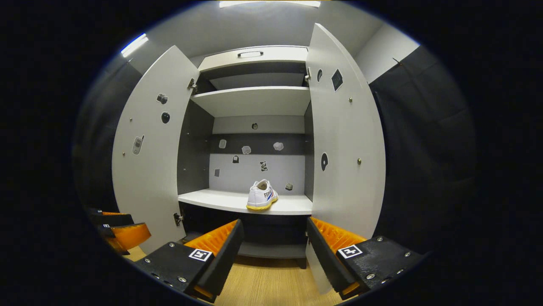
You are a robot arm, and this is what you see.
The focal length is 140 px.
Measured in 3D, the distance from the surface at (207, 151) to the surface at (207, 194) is 26.9cm.
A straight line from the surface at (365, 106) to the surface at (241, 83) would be 66.3cm long.
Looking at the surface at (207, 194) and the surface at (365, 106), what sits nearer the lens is the surface at (365, 106).
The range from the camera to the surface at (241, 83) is 60.3cm.
